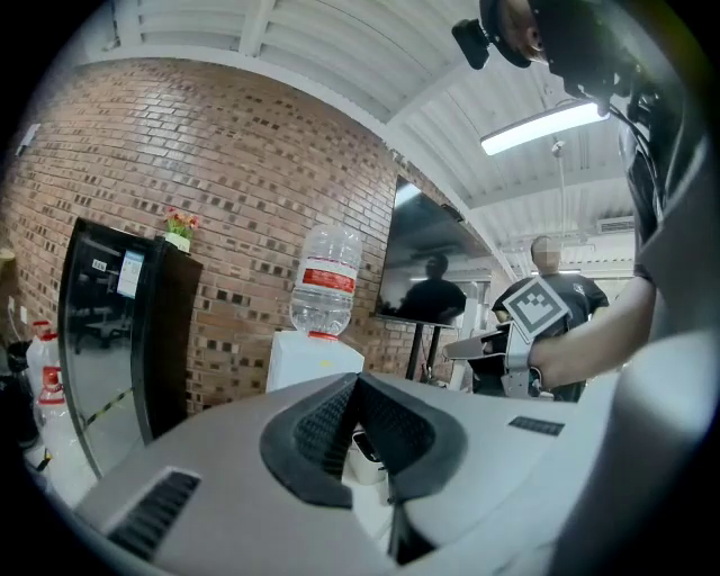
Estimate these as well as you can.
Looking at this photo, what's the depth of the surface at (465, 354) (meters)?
about 0.23 metres
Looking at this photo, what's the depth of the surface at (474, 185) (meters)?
about 2.00 metres
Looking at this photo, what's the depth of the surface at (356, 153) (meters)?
about 1.11 metres
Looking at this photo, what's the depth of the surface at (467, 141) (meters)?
about 1.38 metres
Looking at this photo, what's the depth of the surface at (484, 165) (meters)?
about 1.63 metres
